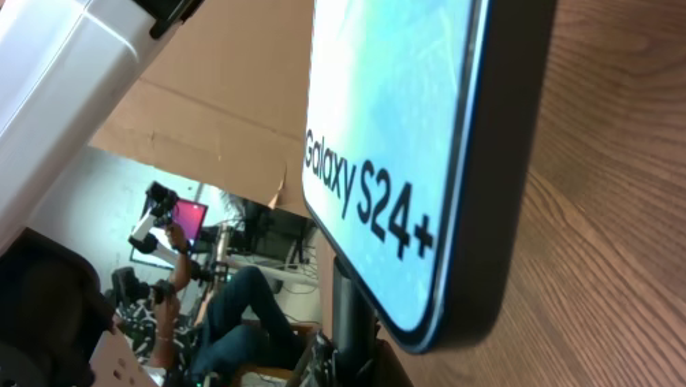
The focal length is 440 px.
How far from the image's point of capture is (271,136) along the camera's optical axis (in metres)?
0.787

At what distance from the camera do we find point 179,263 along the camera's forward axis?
2.047 m

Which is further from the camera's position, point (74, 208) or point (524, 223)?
point (74, 208)

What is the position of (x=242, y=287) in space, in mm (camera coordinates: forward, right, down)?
(2154, -480, 454)

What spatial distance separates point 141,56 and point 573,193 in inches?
11.64

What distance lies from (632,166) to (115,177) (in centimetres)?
371.7

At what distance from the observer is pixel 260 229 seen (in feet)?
11.583

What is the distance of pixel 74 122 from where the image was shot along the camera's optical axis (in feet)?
0.696

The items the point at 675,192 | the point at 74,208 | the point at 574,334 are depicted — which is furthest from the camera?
the point at 74,208

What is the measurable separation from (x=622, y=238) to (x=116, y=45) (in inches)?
11.94

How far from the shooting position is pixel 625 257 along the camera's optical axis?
268 mm

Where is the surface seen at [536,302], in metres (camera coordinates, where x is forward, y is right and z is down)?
(0.324, 0.145, 0.082)

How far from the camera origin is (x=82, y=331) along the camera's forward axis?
11.16 inches

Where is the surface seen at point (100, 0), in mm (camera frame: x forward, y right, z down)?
(192, -102, -82)

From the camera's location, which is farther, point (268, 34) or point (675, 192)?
point (268, 34)

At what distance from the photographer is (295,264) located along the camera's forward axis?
11.607 ft

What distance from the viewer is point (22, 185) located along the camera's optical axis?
219mm

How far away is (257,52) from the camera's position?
70.7 centimetres

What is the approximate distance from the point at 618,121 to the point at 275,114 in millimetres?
563

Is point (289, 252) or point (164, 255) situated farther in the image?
point (289, 252)

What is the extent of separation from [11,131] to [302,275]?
10.486ft

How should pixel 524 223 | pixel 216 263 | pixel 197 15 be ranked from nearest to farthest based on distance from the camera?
pixel 524 223, pixel 197 15, pixel 216 263

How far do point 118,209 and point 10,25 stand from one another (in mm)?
3625
